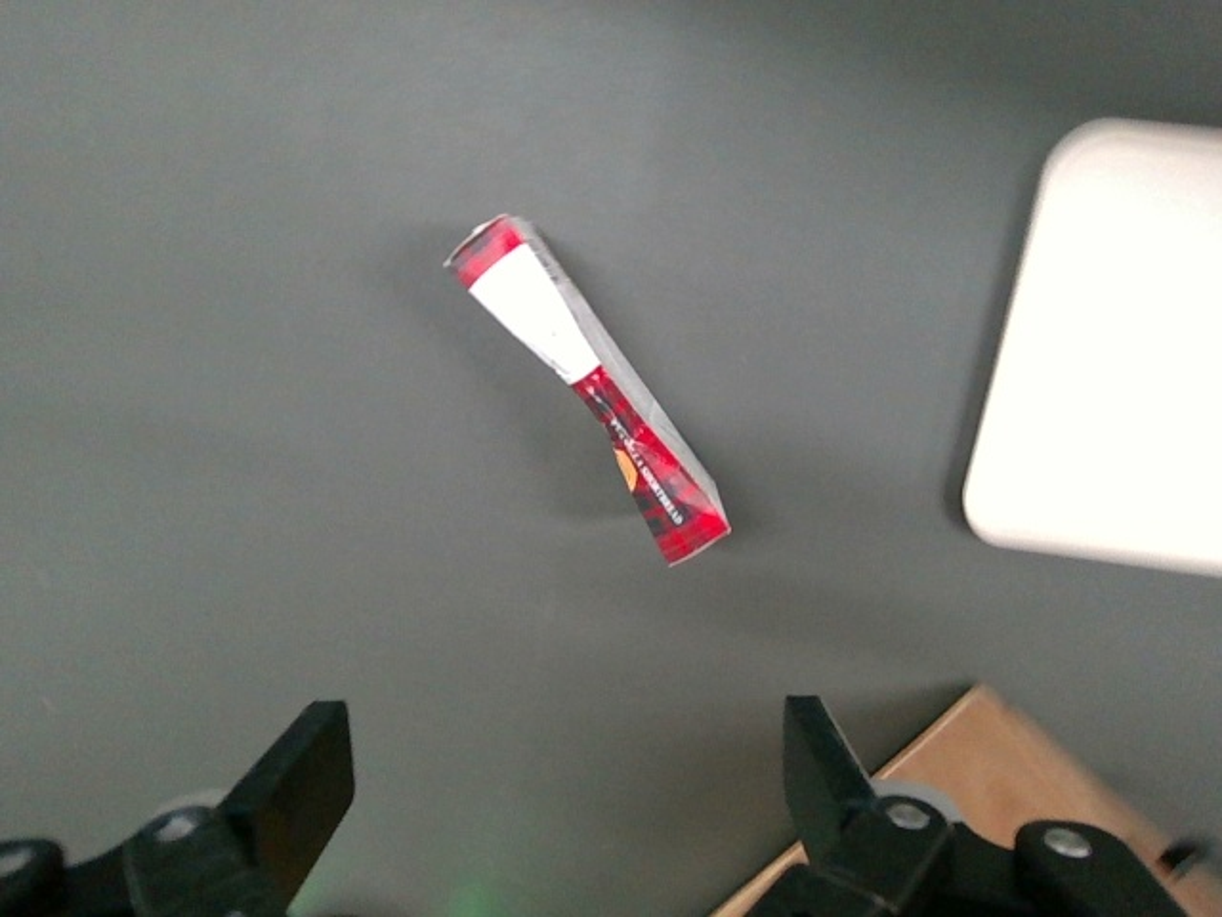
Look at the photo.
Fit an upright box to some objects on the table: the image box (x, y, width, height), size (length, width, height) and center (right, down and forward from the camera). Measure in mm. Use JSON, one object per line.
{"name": "red and white box", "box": [445, 216, 286, 349], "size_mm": [209, 46, 110], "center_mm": [-5, -46, 445]}

